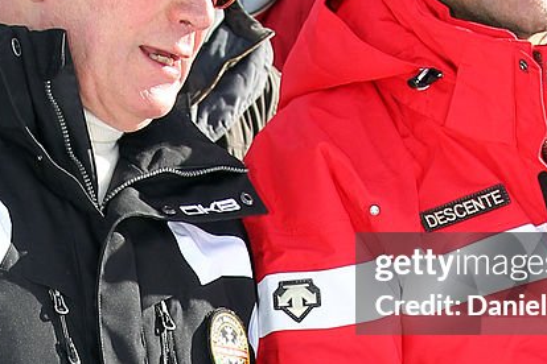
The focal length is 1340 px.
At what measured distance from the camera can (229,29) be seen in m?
2.47

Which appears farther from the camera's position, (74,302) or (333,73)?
(333,73)

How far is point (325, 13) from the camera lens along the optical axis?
219 cm

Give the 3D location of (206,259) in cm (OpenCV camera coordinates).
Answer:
(-9, 11, 185)

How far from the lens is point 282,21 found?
296 cm

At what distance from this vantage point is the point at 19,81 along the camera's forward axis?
1673 mm

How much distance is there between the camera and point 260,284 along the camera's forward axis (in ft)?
6.44

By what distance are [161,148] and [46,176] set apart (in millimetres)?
191

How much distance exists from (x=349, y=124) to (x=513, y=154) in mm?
255

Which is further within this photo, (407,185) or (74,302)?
(407,185)

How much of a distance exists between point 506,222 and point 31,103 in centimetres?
79

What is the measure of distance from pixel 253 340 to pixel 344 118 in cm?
40

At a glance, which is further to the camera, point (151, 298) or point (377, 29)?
point (377, 29)

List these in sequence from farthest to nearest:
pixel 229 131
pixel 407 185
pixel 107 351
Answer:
pixel 229 131
pixel 407 185
pixel 107 351

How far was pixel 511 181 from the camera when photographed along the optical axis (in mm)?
2089

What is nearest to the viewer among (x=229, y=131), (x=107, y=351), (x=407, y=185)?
(x=107, y=351)

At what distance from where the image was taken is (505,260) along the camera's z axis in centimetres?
209

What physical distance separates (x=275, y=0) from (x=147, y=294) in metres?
1.42

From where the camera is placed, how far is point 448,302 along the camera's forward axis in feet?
6.68

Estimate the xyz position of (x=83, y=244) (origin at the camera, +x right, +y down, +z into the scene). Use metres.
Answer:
(-0.24, 0.08, 1.70)

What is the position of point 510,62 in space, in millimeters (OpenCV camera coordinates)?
(361, -183, 2061)

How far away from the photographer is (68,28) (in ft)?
5.84

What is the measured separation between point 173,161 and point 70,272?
231 millimetres
